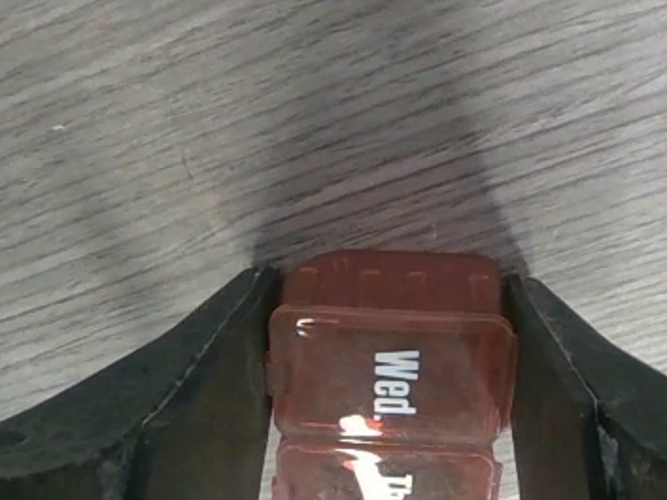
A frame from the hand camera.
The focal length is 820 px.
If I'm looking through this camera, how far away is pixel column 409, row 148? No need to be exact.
approx. 136 millimetres
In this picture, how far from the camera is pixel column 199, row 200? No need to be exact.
approx. 146 millimetres
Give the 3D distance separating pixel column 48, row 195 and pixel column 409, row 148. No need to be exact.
approx. 64 millimetres
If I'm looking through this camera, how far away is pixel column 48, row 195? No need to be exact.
approx. 148 millimetres
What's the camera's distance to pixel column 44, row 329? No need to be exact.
approx. 165 millimetres
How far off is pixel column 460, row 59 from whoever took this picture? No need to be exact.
approx. 127 millimetres
